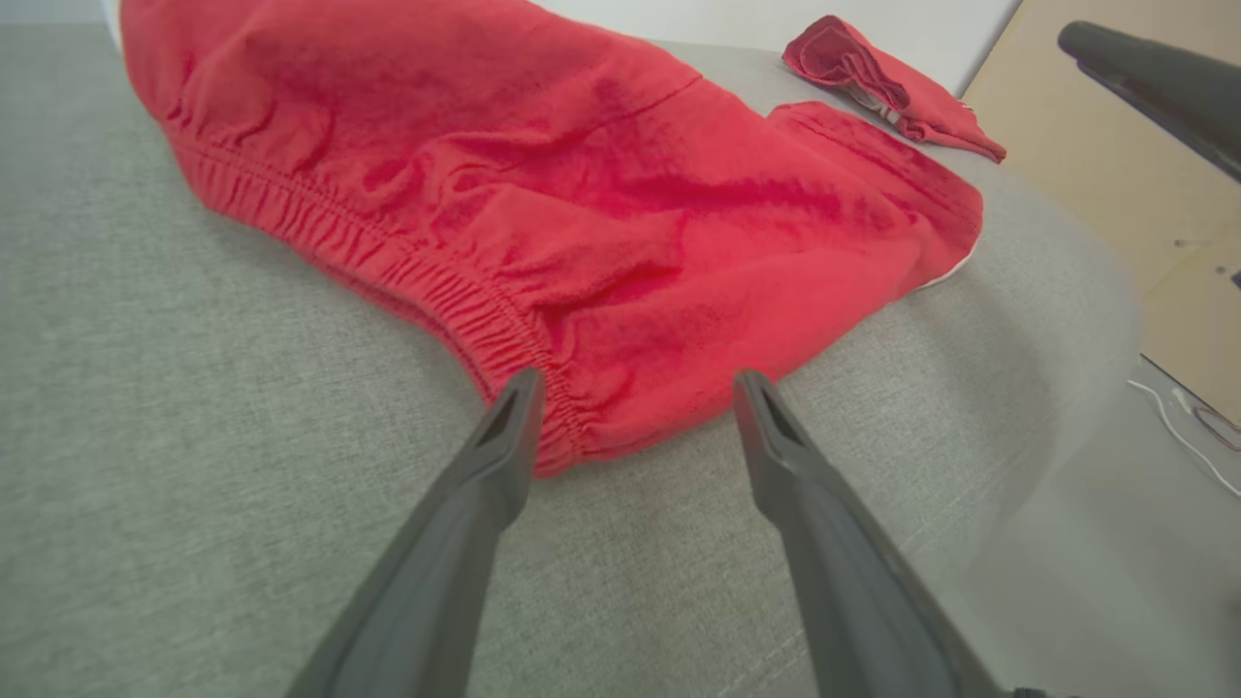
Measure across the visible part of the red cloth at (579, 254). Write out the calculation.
Physical size: about 22.8 cm
Edges: (142, 102), (831, 342)
Size in the image = sqrt((831 - 142)^2 + (342 - 102)^2) = 730 px
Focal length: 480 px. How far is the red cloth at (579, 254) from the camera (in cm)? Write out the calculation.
Distance = focal length * physical size / size in the image = 480 * 22.8 / 730 = 15.0 cm
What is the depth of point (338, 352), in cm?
12.8
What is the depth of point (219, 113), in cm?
12.2
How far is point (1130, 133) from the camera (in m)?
0.97
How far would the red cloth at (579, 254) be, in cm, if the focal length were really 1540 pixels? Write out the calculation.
Distance = focal length * physical size / size in the image = 1540 * 22.8 / 730 = 48.1 cm
